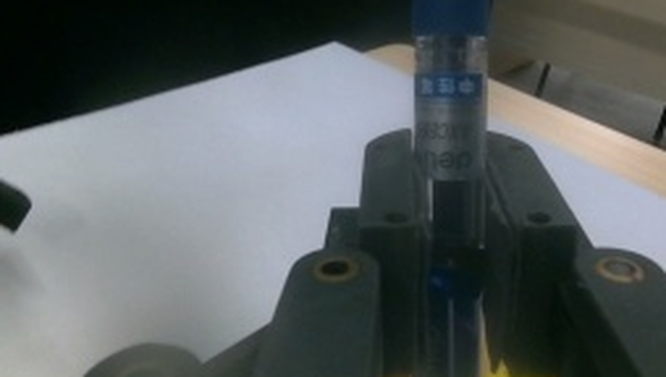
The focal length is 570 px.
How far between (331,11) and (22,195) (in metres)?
0.60

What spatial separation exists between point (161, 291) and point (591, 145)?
0.38 meters

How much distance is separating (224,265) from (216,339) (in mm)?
56

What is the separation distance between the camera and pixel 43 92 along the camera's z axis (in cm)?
65.9

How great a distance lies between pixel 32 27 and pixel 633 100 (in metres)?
1.90

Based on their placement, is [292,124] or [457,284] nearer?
[457,284]

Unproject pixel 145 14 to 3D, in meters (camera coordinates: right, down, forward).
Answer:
(-0.222, -0.208, 0.689)

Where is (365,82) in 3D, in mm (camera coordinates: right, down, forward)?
(34, -107, 568)

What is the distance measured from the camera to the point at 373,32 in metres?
0.92

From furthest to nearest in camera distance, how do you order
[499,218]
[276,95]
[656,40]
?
[656,40]
[276,95]
[499,218]

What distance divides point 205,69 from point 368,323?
29.38 inches

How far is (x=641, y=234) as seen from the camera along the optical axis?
0.36m

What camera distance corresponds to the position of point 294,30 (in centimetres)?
82.3

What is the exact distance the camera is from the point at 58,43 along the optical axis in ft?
2.12

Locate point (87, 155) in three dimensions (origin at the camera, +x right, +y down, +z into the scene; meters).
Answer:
(-0.192, -0.027, 0.470)

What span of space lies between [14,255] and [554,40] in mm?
1632

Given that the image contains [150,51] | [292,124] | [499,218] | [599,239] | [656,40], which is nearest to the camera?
[499,218]

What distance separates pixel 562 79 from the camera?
207.1 cm

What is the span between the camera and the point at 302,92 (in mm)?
554

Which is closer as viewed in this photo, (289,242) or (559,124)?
(289,242)

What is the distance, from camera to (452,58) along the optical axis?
0.281 ft

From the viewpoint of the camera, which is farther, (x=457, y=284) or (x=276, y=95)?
(x=276, y=95)

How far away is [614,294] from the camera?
0.06 meters
